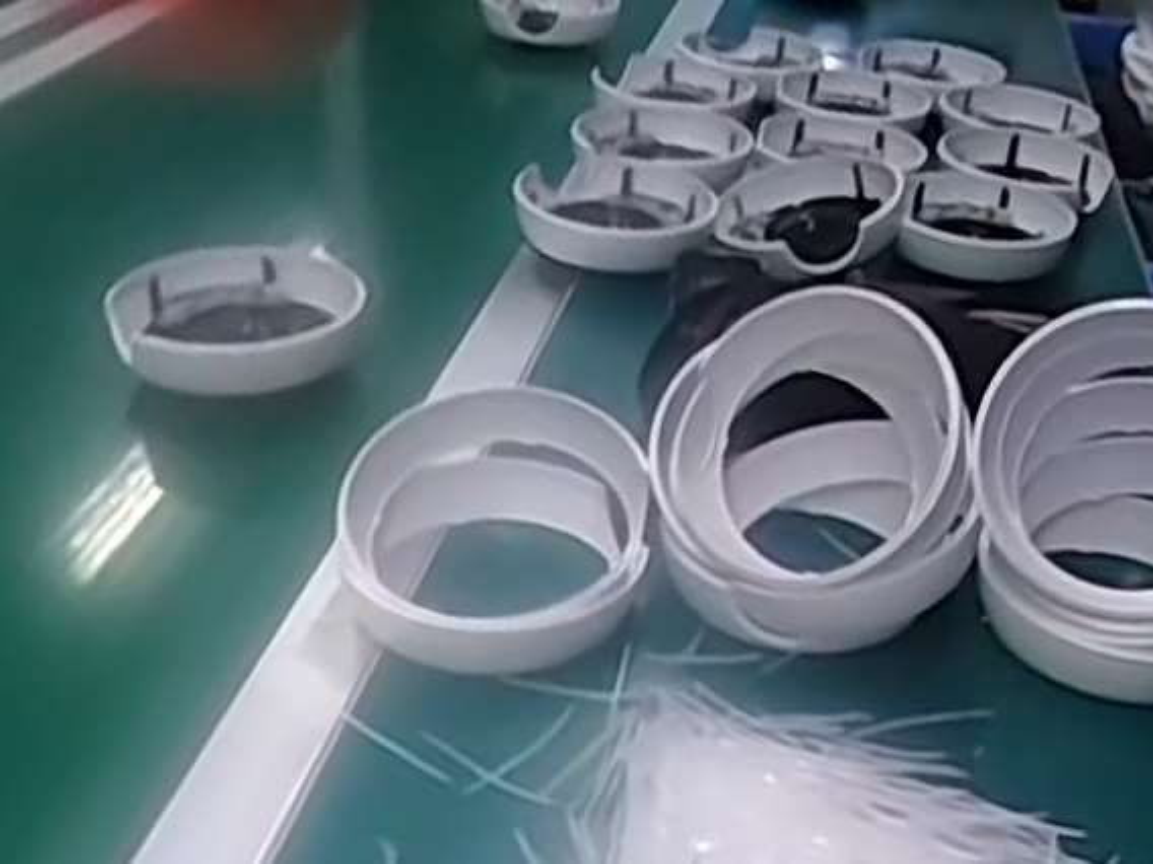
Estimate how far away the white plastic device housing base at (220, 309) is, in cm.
74.3
